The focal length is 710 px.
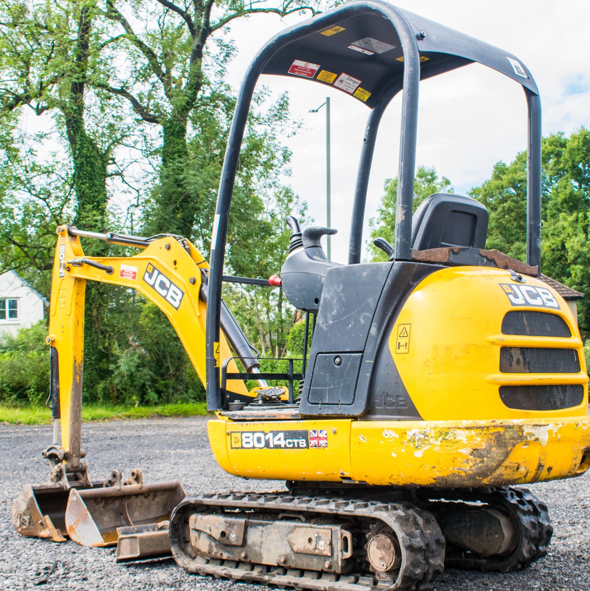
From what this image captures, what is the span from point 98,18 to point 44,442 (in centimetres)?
1213

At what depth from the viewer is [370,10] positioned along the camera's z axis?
376 cm

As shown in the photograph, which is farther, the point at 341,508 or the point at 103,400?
the point at 103,400

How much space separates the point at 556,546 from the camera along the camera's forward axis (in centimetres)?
492

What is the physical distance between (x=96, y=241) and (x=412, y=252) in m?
16.0

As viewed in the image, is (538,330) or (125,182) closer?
(538,330)

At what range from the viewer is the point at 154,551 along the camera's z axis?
4524 mm

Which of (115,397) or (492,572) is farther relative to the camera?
(115,397)

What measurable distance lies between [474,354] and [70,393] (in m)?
3.73

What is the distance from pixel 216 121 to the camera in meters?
20.4

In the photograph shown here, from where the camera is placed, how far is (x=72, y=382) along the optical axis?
5.94m

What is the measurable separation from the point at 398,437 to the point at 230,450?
1191 millimetres

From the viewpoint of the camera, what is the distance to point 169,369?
20135mm

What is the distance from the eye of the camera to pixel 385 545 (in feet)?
11.7

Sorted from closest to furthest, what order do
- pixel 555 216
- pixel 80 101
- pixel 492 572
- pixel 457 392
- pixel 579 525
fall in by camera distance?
pixel 457 392
pixel 492 572
pixel 579 525
pixel 80 101
pixel 555 216

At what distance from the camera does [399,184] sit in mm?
3510

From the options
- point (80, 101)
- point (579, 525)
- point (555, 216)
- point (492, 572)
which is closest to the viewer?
point (492, 572)

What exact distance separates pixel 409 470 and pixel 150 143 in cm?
1822

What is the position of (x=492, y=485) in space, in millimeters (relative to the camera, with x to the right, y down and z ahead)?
(965, 930, 3457)

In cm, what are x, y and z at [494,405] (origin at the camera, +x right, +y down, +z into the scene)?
(97, 54, 345)

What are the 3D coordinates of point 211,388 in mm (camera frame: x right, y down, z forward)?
(-512, 572, 4353)

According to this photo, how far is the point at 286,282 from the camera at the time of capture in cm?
435

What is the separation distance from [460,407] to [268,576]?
146 cm
